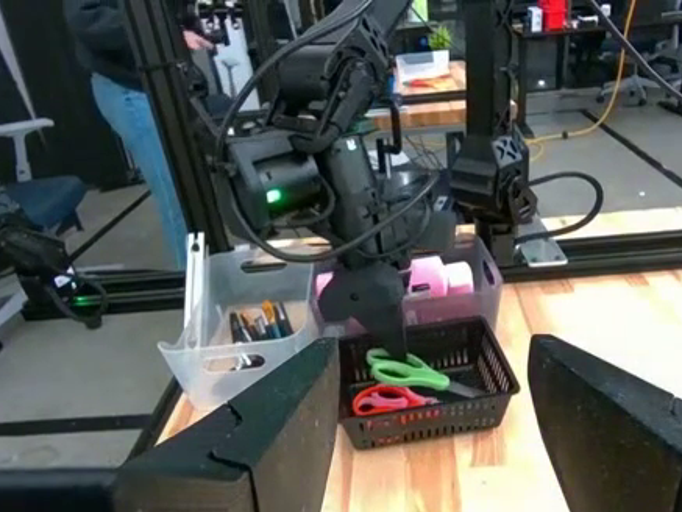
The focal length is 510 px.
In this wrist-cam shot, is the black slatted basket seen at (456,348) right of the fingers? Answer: Yes.
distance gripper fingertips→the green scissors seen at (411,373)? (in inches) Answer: The green scissors seen at (411,373) is 14.6in away.
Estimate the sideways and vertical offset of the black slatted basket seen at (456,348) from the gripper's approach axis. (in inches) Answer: It's 1.9in to the right and 7.5in down in the gripper's frame.
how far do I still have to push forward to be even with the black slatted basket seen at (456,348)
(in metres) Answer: Roughly 0.357m ahead of the tips.
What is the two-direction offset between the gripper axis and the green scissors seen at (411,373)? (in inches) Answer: The sideways and vertical offset from the gripper's axis to the green scissors seen at (411,373) is 0.1in to the right and 7.7in down.
